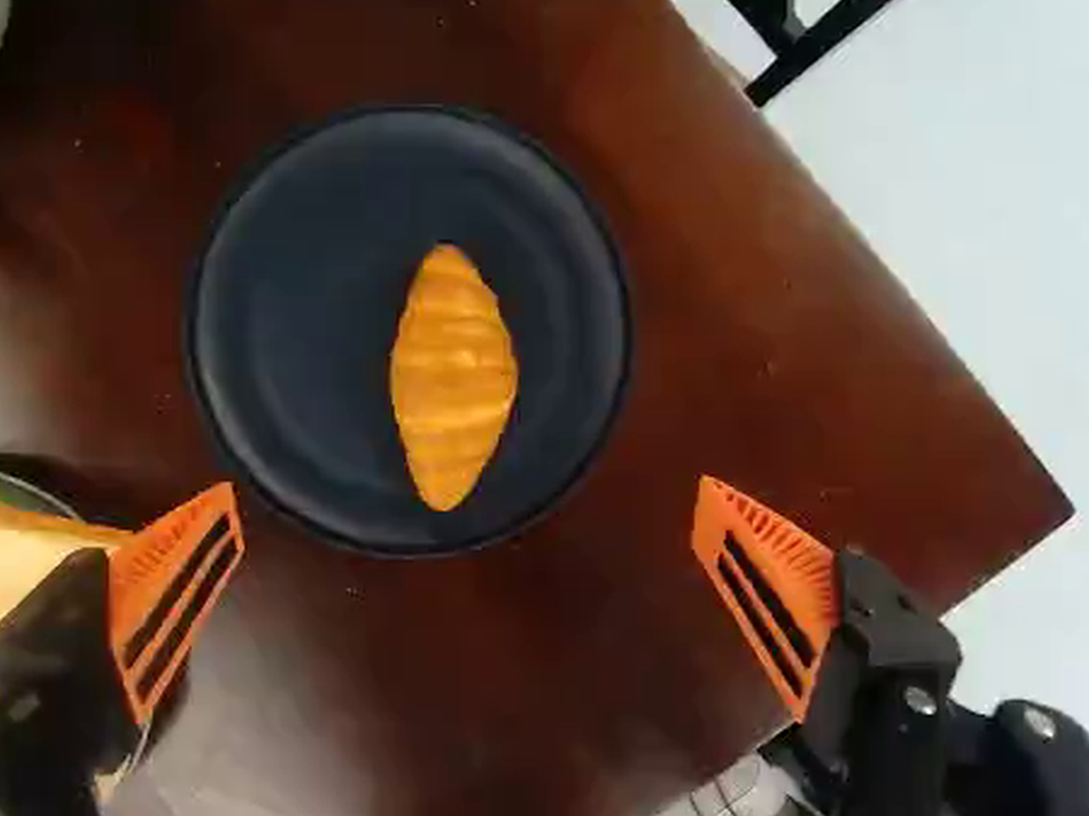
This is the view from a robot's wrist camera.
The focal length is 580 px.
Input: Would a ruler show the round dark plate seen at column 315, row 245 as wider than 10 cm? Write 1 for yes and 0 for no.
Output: 1
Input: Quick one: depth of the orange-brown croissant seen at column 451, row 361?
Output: roughly 29.9 cm
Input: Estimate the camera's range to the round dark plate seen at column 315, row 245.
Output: roughly 34.2 cm
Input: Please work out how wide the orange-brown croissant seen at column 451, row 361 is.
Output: roughly 6.8 cm
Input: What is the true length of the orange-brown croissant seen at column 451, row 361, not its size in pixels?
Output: roughly 14.4 cm
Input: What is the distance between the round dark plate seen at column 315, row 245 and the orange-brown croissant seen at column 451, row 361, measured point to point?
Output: roughly 11.5 cm
